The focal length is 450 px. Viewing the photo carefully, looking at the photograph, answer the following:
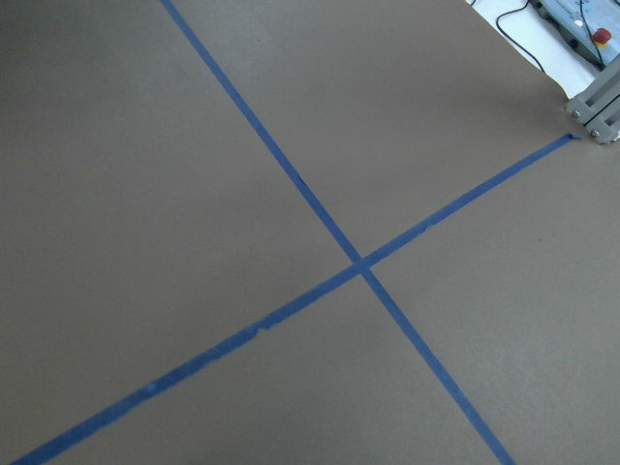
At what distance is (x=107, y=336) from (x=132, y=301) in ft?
0.092

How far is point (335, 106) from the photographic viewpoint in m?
0.462

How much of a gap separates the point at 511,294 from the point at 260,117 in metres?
0.283

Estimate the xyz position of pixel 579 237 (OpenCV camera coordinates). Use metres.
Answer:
(0.277, 0.007, 0.461)

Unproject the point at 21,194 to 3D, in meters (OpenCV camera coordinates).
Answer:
(-0.215, -0.027, 0.331)

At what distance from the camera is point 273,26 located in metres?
0.496

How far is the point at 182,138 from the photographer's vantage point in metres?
0.393

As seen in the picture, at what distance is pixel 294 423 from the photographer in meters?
0.304

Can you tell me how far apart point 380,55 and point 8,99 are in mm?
375

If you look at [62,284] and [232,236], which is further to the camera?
[232,236]

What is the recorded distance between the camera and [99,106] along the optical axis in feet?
1.268

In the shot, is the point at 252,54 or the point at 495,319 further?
the point at 252,54

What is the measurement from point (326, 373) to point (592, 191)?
1.248 ft

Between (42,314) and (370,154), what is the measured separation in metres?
0.307

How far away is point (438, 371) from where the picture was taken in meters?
0.350

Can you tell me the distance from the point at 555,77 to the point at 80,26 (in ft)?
2.443

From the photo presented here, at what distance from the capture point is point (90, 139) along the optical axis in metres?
0.368

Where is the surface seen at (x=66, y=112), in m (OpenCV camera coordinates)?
(-0.205, -0.099, 0.375)

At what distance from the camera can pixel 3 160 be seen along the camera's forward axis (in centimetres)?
34.0

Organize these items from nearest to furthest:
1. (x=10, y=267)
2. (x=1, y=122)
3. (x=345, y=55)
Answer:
(x=10, y=267), (x=1, y=122), (x=345, y=55)

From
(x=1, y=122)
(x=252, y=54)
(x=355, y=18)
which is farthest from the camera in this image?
(x=355, y=18)

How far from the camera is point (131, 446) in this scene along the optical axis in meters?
0.273

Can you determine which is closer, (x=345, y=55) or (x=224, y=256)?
(x=224, y=256)
